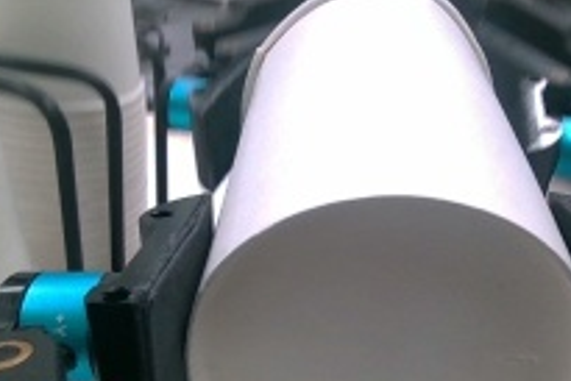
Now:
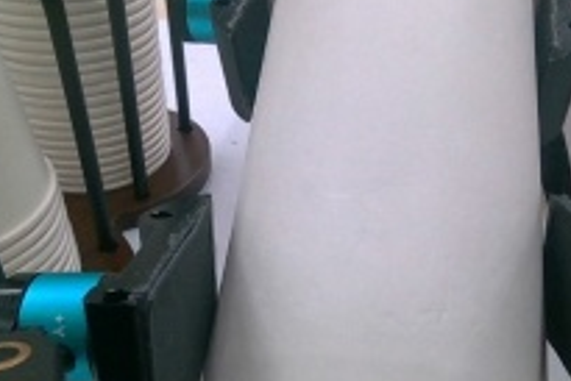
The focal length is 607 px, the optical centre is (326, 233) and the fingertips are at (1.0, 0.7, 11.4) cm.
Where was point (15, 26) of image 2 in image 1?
[24, 151]
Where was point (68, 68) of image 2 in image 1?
[67, 187]
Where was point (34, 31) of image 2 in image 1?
[41, 155]
